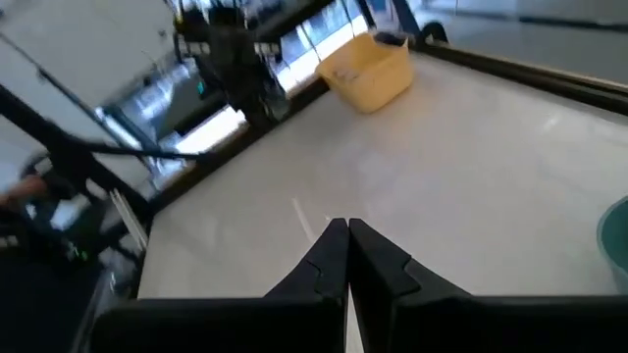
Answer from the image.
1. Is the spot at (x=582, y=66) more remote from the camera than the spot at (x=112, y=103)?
No.
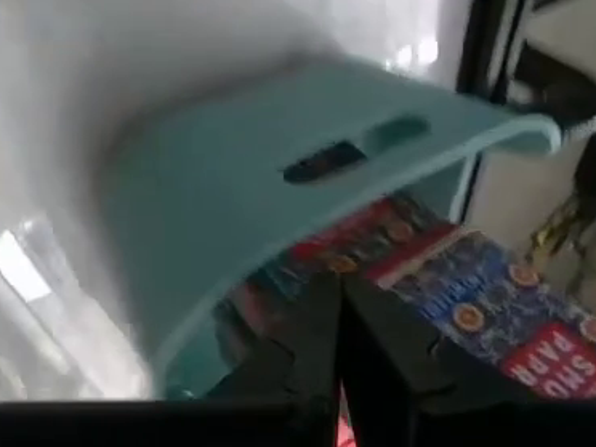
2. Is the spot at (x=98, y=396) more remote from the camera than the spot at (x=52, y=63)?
Yes.
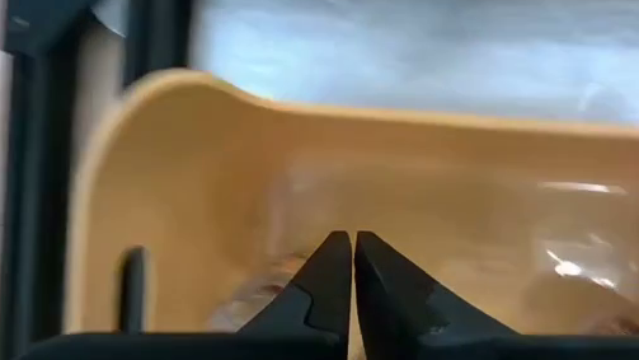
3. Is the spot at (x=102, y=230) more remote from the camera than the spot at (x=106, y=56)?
No.
